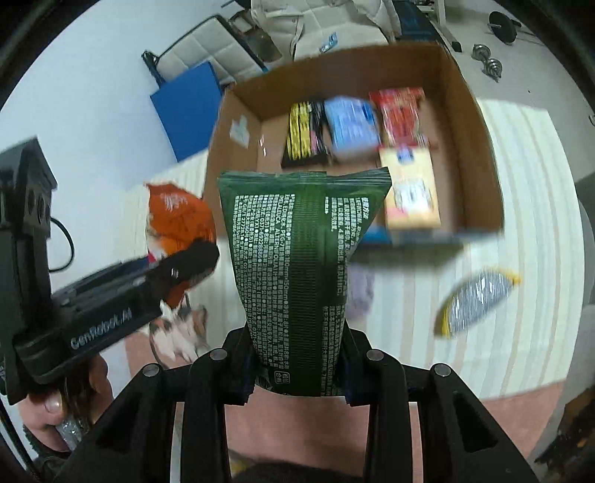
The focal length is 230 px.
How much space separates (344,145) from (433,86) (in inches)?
7.55

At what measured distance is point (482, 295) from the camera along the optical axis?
219 millimetres

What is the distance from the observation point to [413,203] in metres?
0.220

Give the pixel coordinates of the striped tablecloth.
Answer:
(521,223)

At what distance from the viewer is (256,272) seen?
0.071m

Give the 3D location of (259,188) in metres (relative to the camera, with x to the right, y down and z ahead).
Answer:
(-0.013, -0.021, 0.075)

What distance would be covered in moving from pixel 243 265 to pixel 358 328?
257 mm

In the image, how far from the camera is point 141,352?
0.532 meters

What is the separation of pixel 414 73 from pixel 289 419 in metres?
0.587

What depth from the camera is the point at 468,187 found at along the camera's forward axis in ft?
0.731

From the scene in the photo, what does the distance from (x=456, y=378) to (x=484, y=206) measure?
8.71 inches

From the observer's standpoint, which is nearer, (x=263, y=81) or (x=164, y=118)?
(x=263, y=81)

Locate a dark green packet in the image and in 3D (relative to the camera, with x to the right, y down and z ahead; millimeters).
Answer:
(298, 268), at (0, 5, 69)

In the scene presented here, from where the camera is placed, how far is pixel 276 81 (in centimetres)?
28.3

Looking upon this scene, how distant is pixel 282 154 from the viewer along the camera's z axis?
1.145ft

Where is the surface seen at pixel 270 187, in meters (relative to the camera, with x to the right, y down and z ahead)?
(-0.009, -0.021, 0.075)

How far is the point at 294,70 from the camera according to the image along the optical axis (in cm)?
26.0

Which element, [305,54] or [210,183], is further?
[305,54]

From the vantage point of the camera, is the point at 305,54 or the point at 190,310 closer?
the point at 190,310

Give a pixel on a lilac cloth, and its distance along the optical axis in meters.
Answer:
(359,294), 0.291 meters
